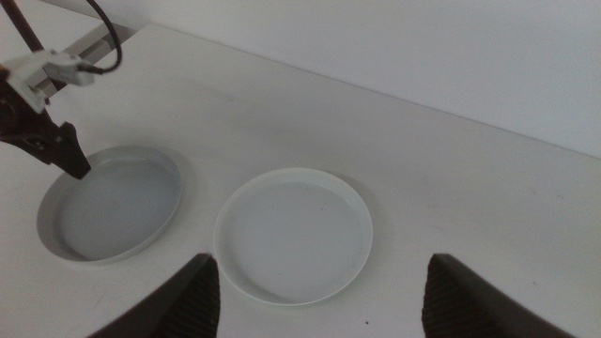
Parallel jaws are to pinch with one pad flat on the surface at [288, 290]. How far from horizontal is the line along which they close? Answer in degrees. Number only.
86

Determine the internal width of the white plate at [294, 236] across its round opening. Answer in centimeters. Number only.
18

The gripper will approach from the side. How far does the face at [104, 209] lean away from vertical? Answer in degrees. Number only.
89

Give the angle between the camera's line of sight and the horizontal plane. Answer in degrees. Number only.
52

